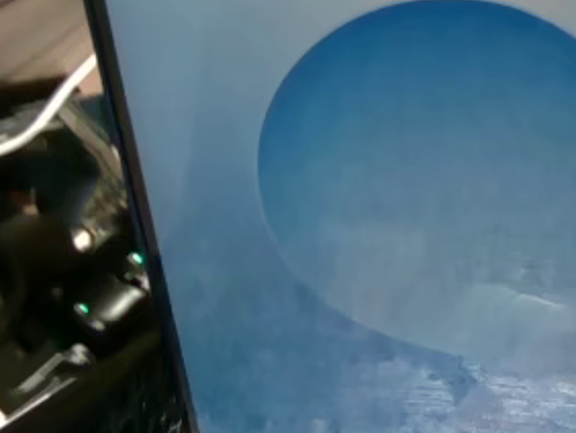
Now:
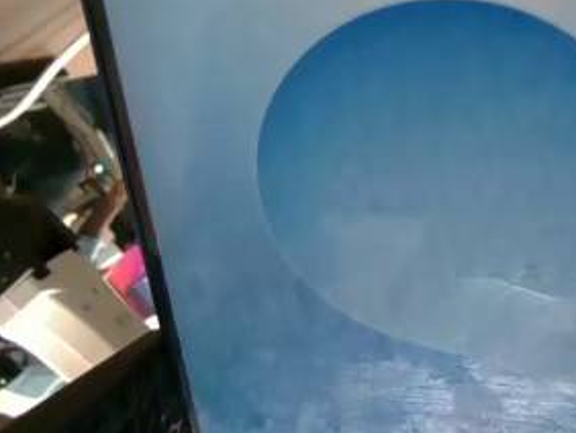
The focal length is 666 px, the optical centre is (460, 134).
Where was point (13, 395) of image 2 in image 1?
hidden
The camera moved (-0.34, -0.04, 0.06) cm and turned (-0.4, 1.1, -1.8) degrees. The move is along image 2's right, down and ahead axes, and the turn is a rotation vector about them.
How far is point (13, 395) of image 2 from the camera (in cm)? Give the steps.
Match in image 1: hidden, so can't triangulate
Depth ≈ 46.2 cm
